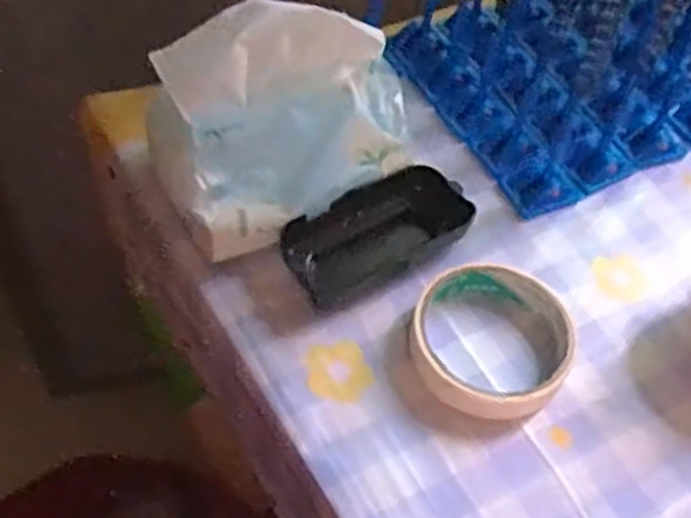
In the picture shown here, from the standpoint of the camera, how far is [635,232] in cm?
48.9

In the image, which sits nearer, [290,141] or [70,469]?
[290,141]

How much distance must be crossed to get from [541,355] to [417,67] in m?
0.225

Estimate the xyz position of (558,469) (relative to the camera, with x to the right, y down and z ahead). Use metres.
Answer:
(0.106, 0.105, 0.383)

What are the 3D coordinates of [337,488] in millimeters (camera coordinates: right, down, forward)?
(-4, 110, 367)

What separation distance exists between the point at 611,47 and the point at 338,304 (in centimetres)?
29.7

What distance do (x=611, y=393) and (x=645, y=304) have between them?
0.227 feet

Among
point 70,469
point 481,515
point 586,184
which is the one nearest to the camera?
point 481,515

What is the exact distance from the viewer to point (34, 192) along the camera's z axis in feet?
2.285

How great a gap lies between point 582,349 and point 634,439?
0.056 meters

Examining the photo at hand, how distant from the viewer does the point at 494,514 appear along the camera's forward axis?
1.203 feet

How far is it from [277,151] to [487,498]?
21.4 centimetres

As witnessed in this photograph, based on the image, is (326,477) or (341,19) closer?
(326,477)

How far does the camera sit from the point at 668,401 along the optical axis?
41.6 centimetres

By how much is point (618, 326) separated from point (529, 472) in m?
0.111

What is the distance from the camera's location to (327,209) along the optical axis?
44.7 cm

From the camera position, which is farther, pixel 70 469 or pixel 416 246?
pixel 70 469

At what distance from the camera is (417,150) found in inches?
20.39

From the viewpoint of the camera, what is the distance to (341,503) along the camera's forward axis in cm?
36.2

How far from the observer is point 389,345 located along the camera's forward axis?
0.423m

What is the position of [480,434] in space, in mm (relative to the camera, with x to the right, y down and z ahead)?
(69, 89, 391)

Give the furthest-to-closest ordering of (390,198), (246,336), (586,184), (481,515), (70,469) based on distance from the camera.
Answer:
(70,469)
(586,184)
(390,198)
(246,336)
(481,515)

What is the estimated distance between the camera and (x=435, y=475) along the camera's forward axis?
0.377m
